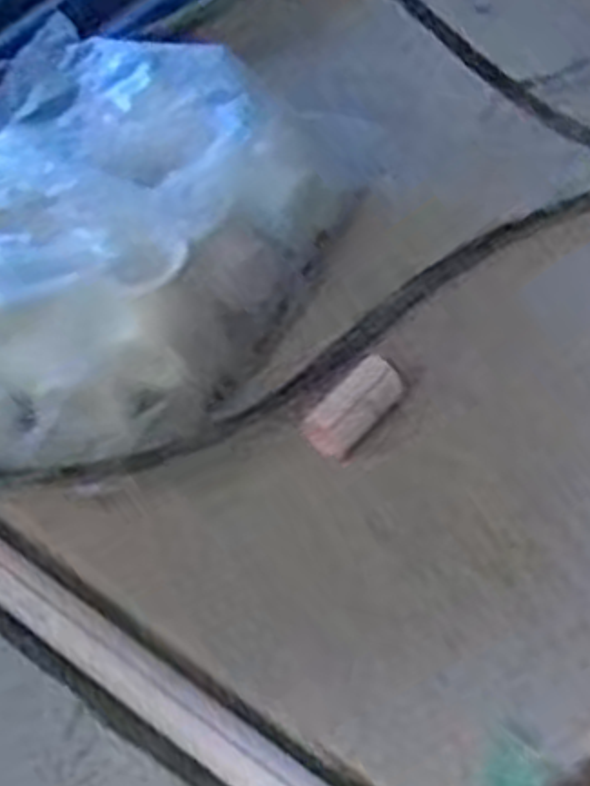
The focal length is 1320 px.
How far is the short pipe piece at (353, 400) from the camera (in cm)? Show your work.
Edge pixels: (314, 448), (395, 366)
Actual size ~ 4.4 cm
Size in pixels = sqrt((395 - 314)**2 + (448 - 366)**2) = 115 px
Distance = focal length * actual size / size in pixels = 1320 * 4.4 / 115 = 50.5 cm
